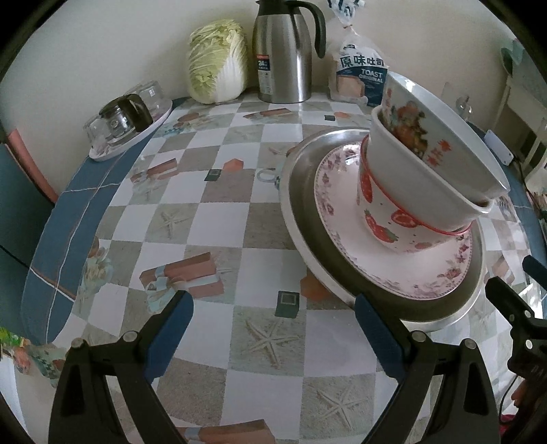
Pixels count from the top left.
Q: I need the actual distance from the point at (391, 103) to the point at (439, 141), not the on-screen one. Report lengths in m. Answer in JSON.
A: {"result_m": 0.038}
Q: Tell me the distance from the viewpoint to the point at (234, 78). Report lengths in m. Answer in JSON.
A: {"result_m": 0.356}
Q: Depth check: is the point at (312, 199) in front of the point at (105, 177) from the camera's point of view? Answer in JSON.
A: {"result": true}
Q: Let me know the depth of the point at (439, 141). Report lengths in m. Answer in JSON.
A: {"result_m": 0.070}
